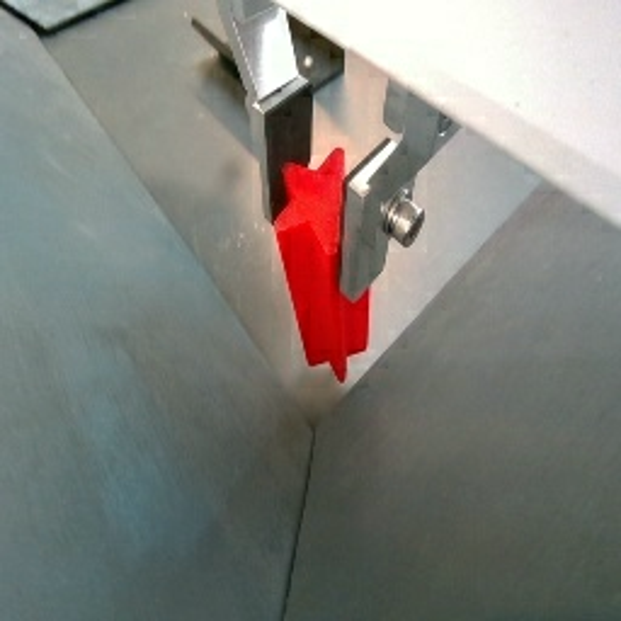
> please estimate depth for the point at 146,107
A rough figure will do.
That's 38 centimetres.
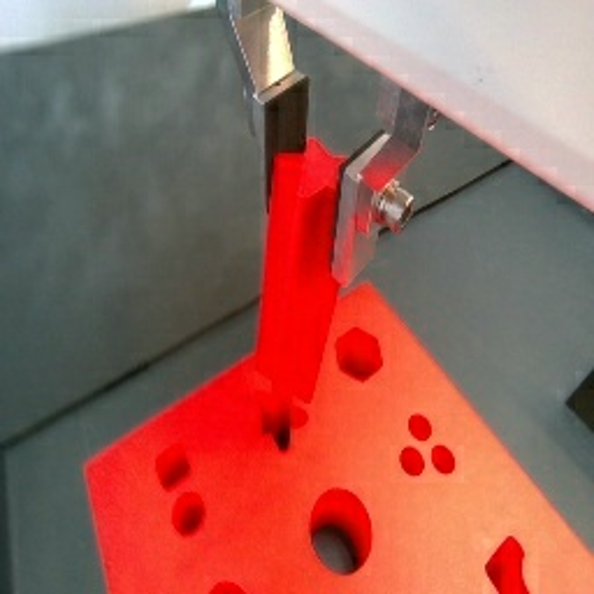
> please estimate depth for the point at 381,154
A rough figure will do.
That's 11 centimetres.
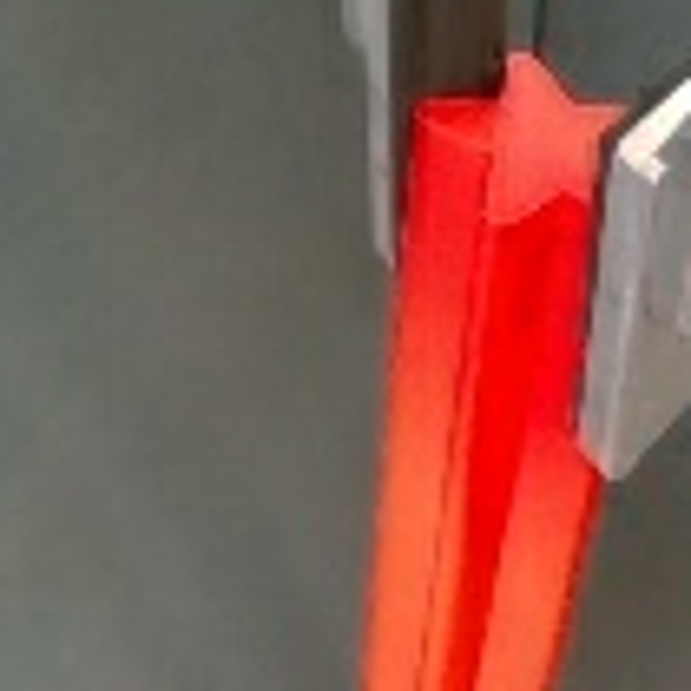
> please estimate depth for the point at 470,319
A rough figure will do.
That's 15 centimetres.
